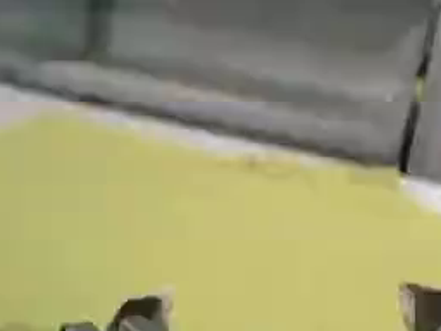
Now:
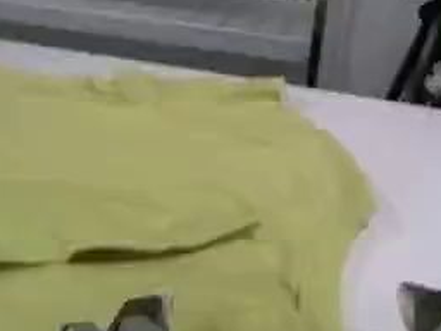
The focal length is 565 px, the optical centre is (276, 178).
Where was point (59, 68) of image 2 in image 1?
[220, 150]
